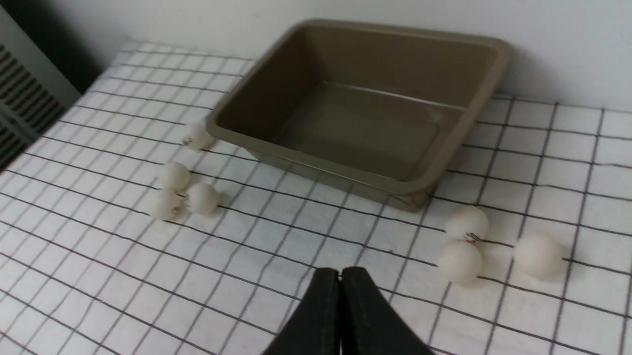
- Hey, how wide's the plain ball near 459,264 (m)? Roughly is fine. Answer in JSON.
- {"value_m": 0.04}
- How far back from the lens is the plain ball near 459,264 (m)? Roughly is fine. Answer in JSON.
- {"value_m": 0.41}
